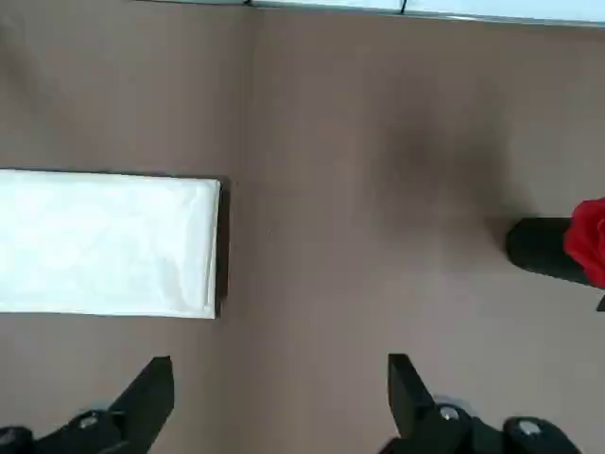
Query: Of point (x=323, y=26) and point (x=542, y=263), is the latter farther from the camera? True or false?
Result: false
Query: From the camera's point of view, is point (x=207, y=337) more than 37 cm away? True or false?
Result: true
Query: I want to know how far point (x=276, y=276) is from the camera.
Result: approx. 63.8 cm
Query: Tell me the distance between point (x=528, y=316) and point (x=323, y=26).
Result: approx. 62.5 cm
Query: Point (x=151, y=43) — depth?
Result: approx. 61.9 cm
Query: What distance is point (x=408, y=319) from the camera at?
Result: approx. 64.5 cm
Query: Report the depth value at point (x=528, y=316).
Result: approx. 65.1 cm
